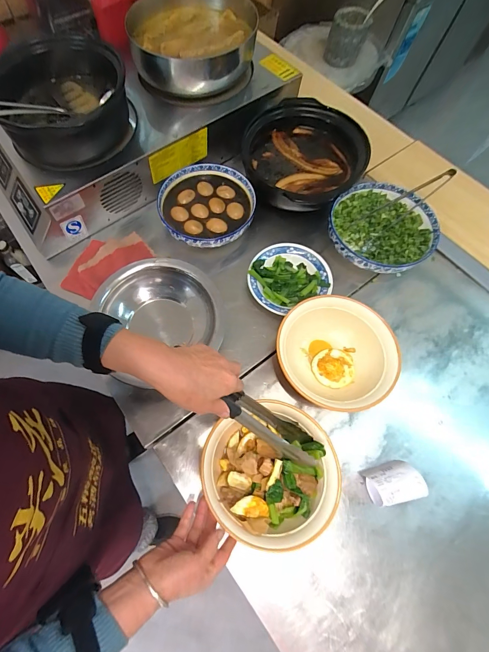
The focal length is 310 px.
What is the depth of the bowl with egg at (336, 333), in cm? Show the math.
Edge pixels: (276, 354), (400, 354)
Physical size ≈ 23.7 cm
Size in the image = 400 - 276 = 124 px
Distance from the camera = focal length · physical size / size in the image = 310 · 23.7 / 124 = 59.2 cm
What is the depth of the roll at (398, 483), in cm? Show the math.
Edge pixels: (366, 490), (421, 475)
Physical size ≈ 9.7 cm
Size in the image = √((421 - 366)² + (490 - 475)²) = 57 px
Distance from the camera = focal length · physical size / size in the image = 310 · 9.7 / 57 = 52.8 cm
